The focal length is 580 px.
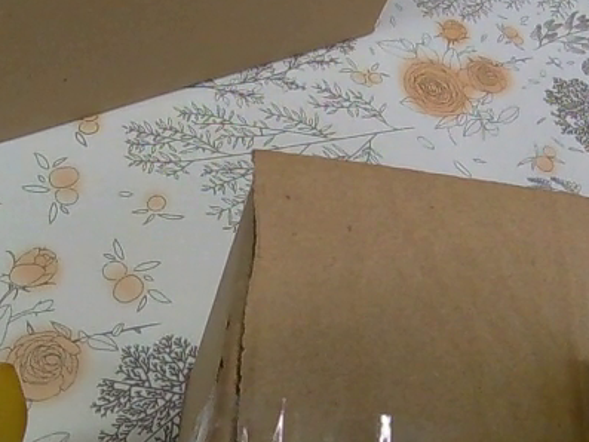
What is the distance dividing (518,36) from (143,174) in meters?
0.27

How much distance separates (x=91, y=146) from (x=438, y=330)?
0.726 ft

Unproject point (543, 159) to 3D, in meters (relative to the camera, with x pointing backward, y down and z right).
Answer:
(-0.337, -0.036, 0.147)

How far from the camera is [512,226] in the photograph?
0.11 metres

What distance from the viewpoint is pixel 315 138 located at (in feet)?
1.00

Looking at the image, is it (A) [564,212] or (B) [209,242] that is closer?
(A) [564,212]

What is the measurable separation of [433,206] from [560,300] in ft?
0.09

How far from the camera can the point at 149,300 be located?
247mm

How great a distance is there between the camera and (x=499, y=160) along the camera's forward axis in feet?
1.08

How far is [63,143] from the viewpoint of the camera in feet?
0.89

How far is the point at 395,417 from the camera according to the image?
8.5 centimetres

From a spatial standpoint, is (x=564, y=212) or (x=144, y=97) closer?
(x=564, y=212)

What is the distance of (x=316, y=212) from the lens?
0.329 ft

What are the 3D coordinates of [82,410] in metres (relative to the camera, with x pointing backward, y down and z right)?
(-0.222, 0.071, -0.080)

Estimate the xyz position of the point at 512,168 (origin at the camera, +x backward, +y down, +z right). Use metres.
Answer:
(-0.328, -0.030, 0.125)

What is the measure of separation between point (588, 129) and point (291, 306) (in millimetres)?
334

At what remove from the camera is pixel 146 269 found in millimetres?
252

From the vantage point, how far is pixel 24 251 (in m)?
0.24

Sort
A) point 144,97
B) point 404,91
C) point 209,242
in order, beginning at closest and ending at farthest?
1. point 209,242
2. point 144,97
3. point 404,91

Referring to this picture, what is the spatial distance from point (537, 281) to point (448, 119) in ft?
0.81

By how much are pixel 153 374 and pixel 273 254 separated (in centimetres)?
16.0

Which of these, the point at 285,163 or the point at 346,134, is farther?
the point at 346,134

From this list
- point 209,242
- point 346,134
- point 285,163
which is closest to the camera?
point 285,163
